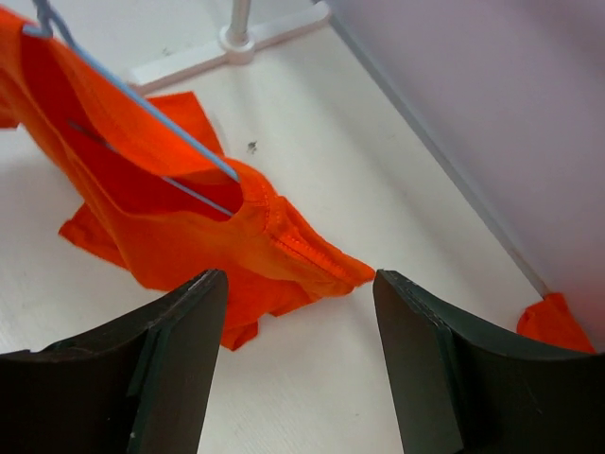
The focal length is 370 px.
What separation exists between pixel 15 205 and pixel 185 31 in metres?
0.349

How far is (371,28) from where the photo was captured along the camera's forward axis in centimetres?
62.8

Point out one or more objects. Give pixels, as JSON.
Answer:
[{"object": "hanger wire", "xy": [143, 104]}, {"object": "t-shirt", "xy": [188, 227]}]

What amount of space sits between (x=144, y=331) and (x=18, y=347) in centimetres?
41.5

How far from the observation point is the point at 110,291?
426mm

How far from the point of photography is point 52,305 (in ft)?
1.335

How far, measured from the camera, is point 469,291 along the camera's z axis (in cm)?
54.2

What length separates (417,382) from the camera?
0.315 feet

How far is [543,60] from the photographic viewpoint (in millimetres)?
447

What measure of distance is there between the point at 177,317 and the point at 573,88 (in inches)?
20.73

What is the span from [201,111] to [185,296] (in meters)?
0.429

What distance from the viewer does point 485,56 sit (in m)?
0.499

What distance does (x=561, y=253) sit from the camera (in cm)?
55.0

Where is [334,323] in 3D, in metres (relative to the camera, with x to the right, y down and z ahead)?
(0.045, 0.126, 0.477)

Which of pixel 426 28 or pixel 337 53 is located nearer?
pixel 426 28

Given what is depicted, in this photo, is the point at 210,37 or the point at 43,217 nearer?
the point at 43,217

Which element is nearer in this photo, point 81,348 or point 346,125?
point 81,348

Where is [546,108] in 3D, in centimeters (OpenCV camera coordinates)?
(31.6, -14.9, 47.0)
